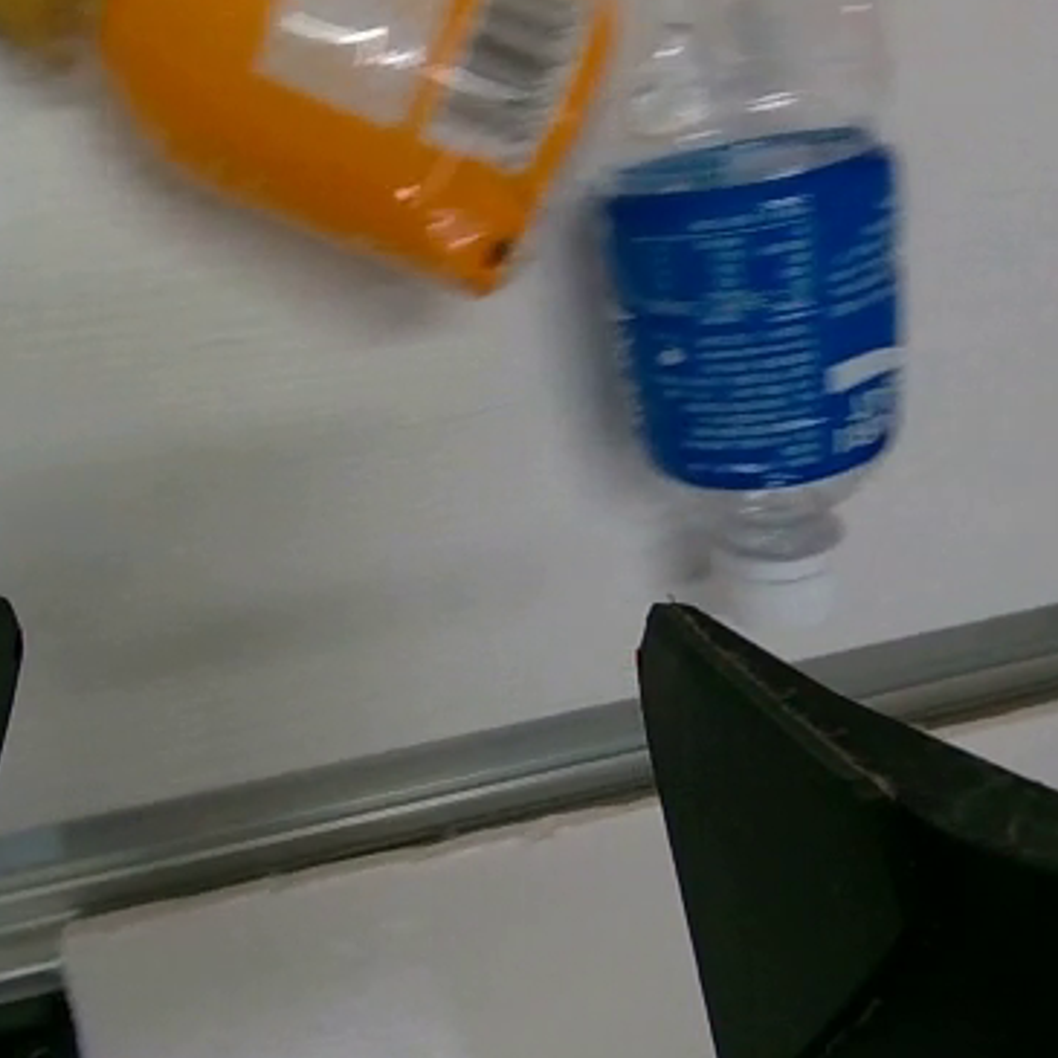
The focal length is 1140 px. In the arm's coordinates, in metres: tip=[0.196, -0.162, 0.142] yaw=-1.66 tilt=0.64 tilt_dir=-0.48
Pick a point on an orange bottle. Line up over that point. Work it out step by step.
Orange bottle: pixel (375, 73)
Where the gripper would land: (195, 406)
Error right in the picture ≈ 0.025 m
Error up in the picture ≈ 0.071 m
Picture right, in the arm's axes = (cos(yaw), sin(yaw)) = (cos(-1.66), sin(-1.66)) = (-0.089, -0.996)
Picture up, in the arm's axes = (-sin(yaw), cos(yaw)) = (0.996, -0.089)
Move = error right × picture right + error up × picture up = 0.025 × (-0.089, -0.996) + 0.071 × (0.996, -0.089) = (0.068, -0.031) m
New position = tip + move = (0.196, -0.162) + (0.068, -0.031) = (0.264, -0.193) m
Distance to move = √(0.068² + (-0.031)²) = 0.075 m
Lined up before the move (within 0.02 m)? 0.075 ≥ 0.02, so no
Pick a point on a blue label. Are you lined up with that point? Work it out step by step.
Blue label: pixel (755, 291)
Where the gripper would land: (195, 406)
Error right in the picture ≈ 0.108 m
Error up in the picture ≈ 0.032 m
Picture right, in the arm's axes = (cos(yaw), sin(yaw)) = (cos(-1.66), sin(-1.66)) = (-0.089, -0.996)
Picture up, in the arm's axes = (-sin(yaw), cos(yaw)) = (0.996, -0.089)
Move = error right × picture right + error up × picture up = 0.108 × (-0.089, -0.996) + 0.032 × (0.996, -0.089) = (0.022, -0.110) m
New position = tip + move = (0.196, -0.162) + (0.022, -0.110) = (0.218, -0.272) m
Distance to move = √(0.022² + (-0.110)²) = 0.112 m
Lined up (within 0.02 m)? 0.112 ≥ 0.02, so no
